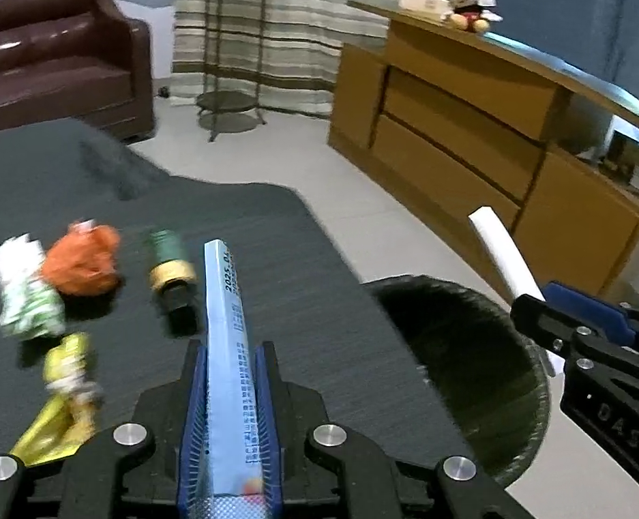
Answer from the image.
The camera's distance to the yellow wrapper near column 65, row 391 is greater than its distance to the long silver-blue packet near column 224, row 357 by 3.3 cm.
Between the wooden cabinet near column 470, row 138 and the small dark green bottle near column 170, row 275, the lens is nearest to the small dark green bottle.
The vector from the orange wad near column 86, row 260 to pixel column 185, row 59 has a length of 208.9 cm.
